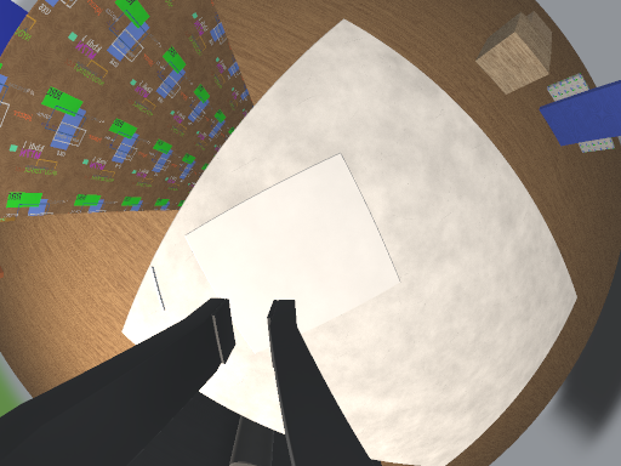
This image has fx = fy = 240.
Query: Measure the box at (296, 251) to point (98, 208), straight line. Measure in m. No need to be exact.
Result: About 0.69 m.
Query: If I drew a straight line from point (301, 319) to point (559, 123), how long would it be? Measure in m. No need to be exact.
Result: About 2.50 m.
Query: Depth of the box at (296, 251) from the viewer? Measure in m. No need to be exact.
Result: About 0.21 m.
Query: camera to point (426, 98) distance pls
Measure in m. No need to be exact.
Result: About 0.29 m.
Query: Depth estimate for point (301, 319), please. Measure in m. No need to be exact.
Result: About 0.21 m.
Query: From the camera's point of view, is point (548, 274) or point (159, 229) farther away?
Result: Point (159, 229).
